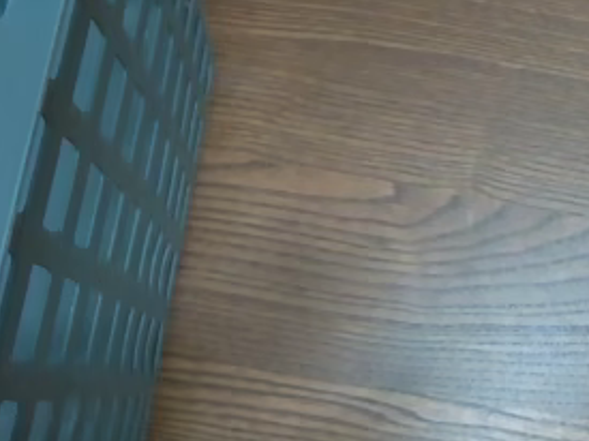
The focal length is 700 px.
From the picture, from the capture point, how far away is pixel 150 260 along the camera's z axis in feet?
1.096

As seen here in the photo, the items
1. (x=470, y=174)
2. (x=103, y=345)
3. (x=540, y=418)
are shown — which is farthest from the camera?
(x=470, y=174)

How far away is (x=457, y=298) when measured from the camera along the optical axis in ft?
1.309

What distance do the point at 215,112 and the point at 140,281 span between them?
158 millimetres

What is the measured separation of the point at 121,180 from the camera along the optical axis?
26.7 cm

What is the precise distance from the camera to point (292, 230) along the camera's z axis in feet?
1.377

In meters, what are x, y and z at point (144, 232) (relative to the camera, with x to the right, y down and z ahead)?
(-0.061, 0.005, 0.313)

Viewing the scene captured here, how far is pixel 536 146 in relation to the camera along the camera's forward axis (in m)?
0.416

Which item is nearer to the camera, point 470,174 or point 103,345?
point 103,345

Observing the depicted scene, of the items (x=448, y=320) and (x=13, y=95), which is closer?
(x=13, y=95)

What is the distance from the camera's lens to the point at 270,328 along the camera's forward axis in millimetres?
407

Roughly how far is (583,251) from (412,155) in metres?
0.120

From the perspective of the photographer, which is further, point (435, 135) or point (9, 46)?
point (435, 135)

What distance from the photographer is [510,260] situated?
401mm

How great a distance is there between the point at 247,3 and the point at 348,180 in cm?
13.2

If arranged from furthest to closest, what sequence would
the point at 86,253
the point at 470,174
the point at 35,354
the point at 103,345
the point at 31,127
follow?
the point at 470,174 → the point at 103,345 → the point at 86,253 → the point at 35,354 → the point at 31,127

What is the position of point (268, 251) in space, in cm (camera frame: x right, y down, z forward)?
(-1.3, 1.8, 41.8)

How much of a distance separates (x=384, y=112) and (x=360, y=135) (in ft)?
0.069

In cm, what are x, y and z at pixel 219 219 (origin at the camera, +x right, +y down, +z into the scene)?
(-4.1, 0.0, 42.6)

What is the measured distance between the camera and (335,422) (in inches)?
15.35

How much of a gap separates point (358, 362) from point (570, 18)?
260mm

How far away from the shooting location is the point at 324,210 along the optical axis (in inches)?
16.56

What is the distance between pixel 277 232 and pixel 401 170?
3.27 inches
